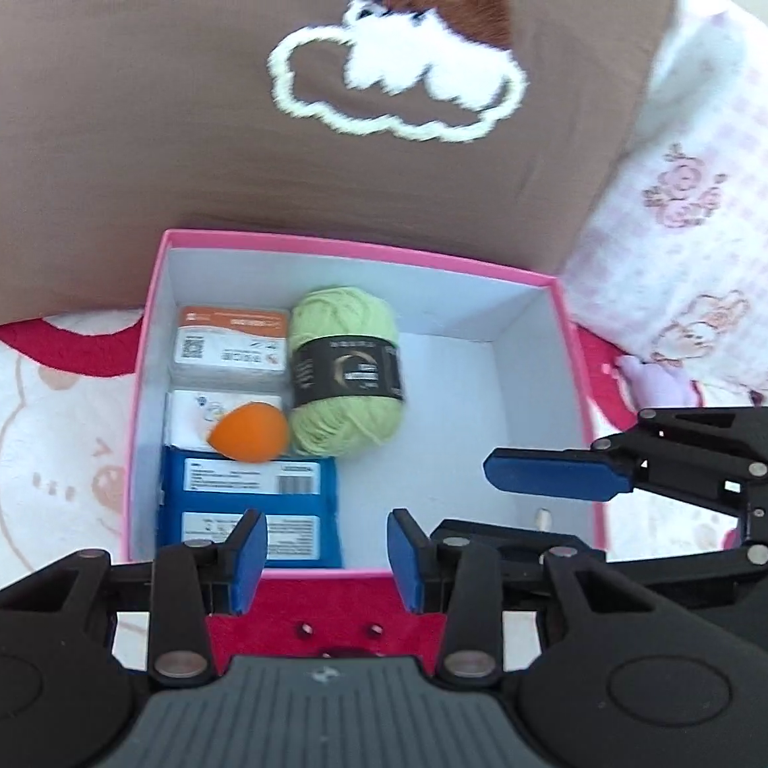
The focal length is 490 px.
Input: Does the orange egg-shaped foam ball @ (253, 432) surpass 0.08 m in width? Answer yes or no.
Output: no
Input: Pick the nearer of the small purple plush @ (656, 385) and the green yarn ball @ (345, 424).
Output: the green yarn ball
Input: Which object has the greater depth, the pink box @ (488, 349) or the brown cushion @ (37, 144)?
Output: the pink box
Input: Give me the depth of the orange egg-shaped foam ball @ (253, 432).
Output: approximately 0.314 m
